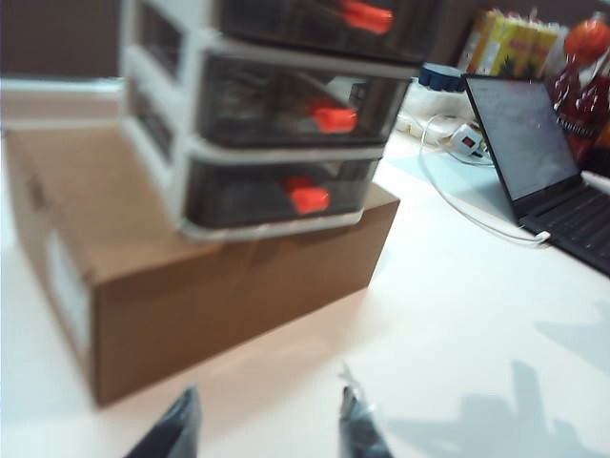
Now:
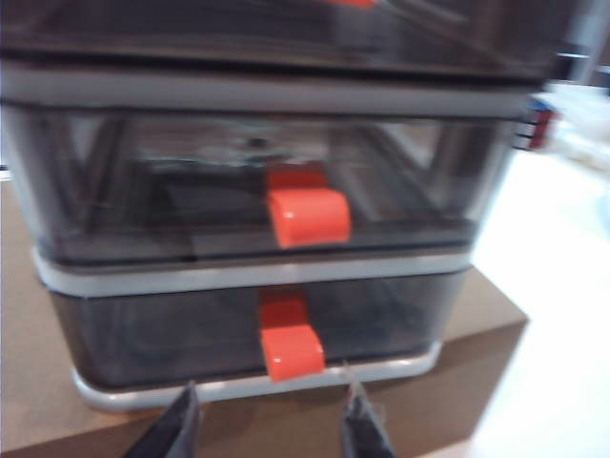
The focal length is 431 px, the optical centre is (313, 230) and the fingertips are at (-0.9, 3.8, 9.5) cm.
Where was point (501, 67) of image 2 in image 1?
[400, 58]
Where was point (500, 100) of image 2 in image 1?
[401, 71]
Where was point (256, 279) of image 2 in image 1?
[297, 158]
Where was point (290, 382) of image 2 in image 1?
[300, 224]
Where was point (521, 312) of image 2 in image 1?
[396, 197]
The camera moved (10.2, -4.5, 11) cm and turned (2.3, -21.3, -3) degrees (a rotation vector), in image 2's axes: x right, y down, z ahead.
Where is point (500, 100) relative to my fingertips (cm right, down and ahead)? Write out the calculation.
Match in image 1: (401, 71)
Lens distortion: small
Without the rotation = (401, 71) rotated by (-2.3, 21.3, 3) degrees = (598, 76)
Parallax in x = 598 - 500 = 98 px
Pixels from centre = 598 - 313 = 285 px
Depth = (focal length × move right - pixels from centre × move ahead) / parallax = (431 × 10.2 - 285 × 11) / 98 = (4396.2 - 3135) / 98 = 1261.2 / 98 = 12.9 cm
Right of the camera = (x - centre x) × depth / focal length = (500 - 313) × 12.9 / 431 = 5.6 cm
Down from the camera = (y - centre y) × depth / focal length = (100 - 230) × 12.9 / 431 = -3.9 cm
Offset = (right, down, depth) - fingertips = (5.6, -3.9, 12.9) - (-0.9, 3.8, 9.5) = (6.5, -7.7, 3.4) cm
Would the fingertips close on that exact spot? no
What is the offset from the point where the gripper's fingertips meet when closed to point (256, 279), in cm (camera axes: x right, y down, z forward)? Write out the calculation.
Match in image 1: (297, 158)
Lens distortion: small
Without the rotation = (297, 158) rotated by (-2.3, 21.3, 3) degrees = (466, 176)
Parallax in x = 466 - 256 = 210 px
Pixels from centre = 466 - 313 = 153 px
Depth = (focal length × move right - pixels from centre × move ahead) / parallax = (431 × 10.2 - 153 × 11) / 210 = (4396.2 - 1683) / 210 = 2713.2 / 210 = 12.9 cm
Right of the camera = (x - centre x) × depth / focal length = (256 - 313) × 12.9 / 431 = -1.7 cm
Down from the camera = (y - centre y) × depth / focal length = (279 - 230) × 12.9 / 431 = 1.5 cm
Offset = (right, down, depth) - fingertips = (-1.7, 1.5, 12.9) - (-0.9, 3.8, 9.5) = (-0.8, -2.3, 3.4) cm
Would the fingertips close on that exact spot? no
